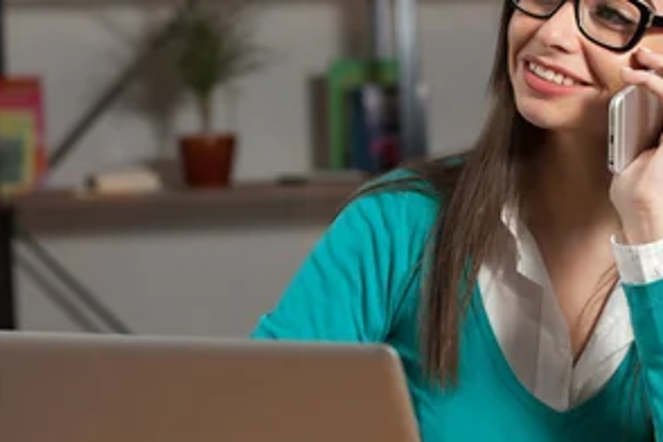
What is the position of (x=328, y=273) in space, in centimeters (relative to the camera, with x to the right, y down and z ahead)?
(0, 6, 199)

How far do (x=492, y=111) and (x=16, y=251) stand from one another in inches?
96.8

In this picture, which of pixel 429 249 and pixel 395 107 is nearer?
pixel 429 249

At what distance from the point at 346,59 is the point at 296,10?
0.16 meters

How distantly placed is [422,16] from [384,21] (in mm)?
125

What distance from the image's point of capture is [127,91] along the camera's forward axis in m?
4.21

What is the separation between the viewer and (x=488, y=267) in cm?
195

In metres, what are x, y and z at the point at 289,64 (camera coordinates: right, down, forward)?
(-0.09, -0.35, 4.23)

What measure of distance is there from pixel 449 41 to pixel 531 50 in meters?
2.45

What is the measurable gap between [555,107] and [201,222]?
8.11ft

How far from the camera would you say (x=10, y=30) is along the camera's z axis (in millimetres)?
4204

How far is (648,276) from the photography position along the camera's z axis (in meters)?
1.64

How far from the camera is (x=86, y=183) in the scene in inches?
158

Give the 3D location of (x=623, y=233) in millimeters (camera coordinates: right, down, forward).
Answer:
(267, 11, 1695)

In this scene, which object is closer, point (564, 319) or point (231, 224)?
point (564, 319)

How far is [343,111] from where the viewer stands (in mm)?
4023

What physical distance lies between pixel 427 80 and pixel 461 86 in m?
0.08

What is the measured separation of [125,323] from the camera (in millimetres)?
4259

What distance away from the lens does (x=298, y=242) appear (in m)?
4.26

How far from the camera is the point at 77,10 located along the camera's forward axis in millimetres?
4199

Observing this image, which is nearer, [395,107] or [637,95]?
[637,95]
